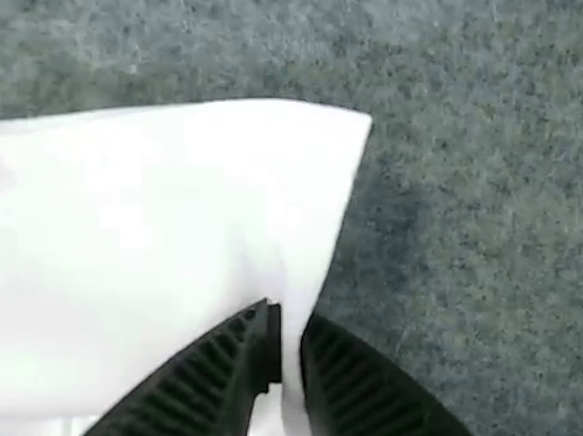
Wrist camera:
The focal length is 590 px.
which is deeper the point at [162, 200] or the point at [502, 422]
The point at [502, 422]
What distance separates the point at [578, 47] from the camera?
15.2 centimeters
depth from camera for the point at [396, 307]
15.0 centimeters
What's the length of the vector from the point at [294, 325] to the point at [396, 307]?
3.1 centimeters
Roughly how far is the point at [162, 200] from the point at [315, 277] in the actual scene?
3.8 centimeters
What's the distance from my viewpoint to the point at [347, 380]?
10.8 centimeters
